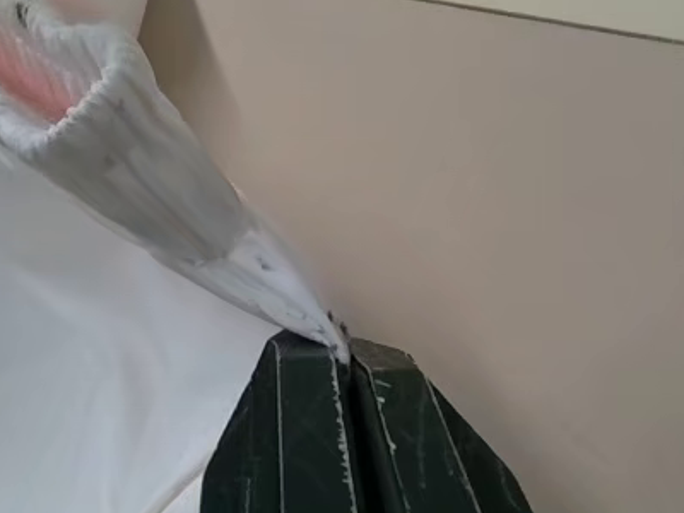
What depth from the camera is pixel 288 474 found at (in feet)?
0.199

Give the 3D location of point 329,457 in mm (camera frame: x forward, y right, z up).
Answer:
(62, -1, -19)

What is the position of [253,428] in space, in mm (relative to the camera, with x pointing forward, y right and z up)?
(67, -9, -17)

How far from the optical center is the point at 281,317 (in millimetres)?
84

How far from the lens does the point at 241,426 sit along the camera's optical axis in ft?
0.223

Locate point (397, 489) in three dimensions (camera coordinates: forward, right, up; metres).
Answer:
(0.061, 0.005, -0.021)

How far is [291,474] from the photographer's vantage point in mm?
61

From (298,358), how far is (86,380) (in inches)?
5.21

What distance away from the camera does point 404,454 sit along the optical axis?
0.064m

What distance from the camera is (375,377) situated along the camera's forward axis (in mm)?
73

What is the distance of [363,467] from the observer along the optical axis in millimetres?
67

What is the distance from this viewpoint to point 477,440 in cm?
6.9

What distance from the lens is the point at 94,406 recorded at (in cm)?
17.9
